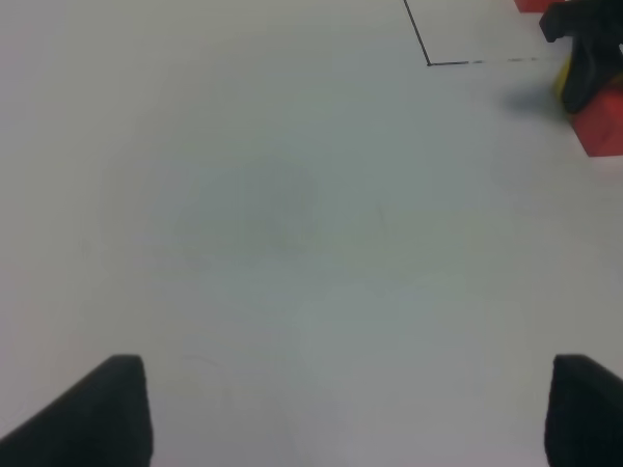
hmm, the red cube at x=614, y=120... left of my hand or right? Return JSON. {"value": "right"}
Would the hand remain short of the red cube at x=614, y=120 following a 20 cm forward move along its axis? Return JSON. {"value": true}
